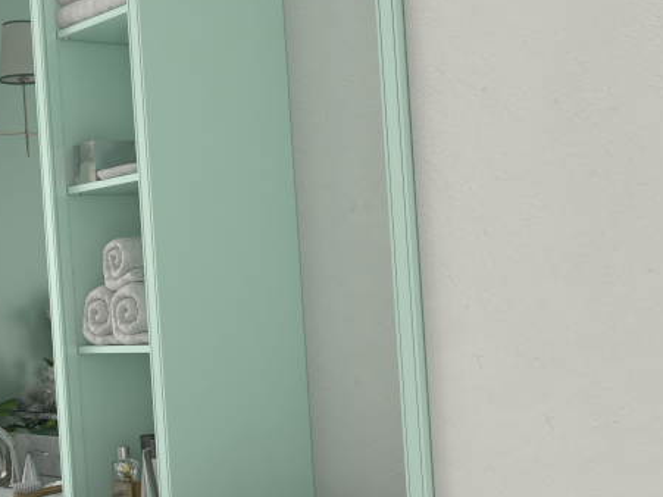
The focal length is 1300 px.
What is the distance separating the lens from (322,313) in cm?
323

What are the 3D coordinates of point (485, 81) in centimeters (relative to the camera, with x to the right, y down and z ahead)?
(26, -28, 228)

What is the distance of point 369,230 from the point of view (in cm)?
310

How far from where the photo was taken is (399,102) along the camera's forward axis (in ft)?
7.88

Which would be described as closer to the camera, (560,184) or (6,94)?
(560,184)

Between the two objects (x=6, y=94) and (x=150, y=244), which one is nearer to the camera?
(x=150, y=244)

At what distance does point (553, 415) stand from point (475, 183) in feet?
1.39

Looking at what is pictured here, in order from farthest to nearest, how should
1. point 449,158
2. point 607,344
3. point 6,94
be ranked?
point 6,94 → point 449,158 → point 607,344

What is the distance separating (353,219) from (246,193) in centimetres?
27

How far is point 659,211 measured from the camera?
203 centimetres

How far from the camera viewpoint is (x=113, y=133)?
347 cm

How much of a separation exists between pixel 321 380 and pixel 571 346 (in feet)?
3.86

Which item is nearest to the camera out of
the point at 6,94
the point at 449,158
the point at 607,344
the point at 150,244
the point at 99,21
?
the point at 607,344

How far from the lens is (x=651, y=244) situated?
204cm

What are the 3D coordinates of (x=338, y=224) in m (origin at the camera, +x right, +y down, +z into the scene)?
(0.02, -0.06, 3.18)

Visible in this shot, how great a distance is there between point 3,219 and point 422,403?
8.05 feet

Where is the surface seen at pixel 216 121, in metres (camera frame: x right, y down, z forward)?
(-0.28, -0.31, 3.14)

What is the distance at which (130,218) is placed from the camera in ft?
11.4

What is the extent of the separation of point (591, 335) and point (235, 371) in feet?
3.95

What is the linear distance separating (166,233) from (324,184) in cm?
43

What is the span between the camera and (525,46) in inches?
87.0

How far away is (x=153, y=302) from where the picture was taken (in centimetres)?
301

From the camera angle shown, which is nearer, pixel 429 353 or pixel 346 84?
pixel 429 353
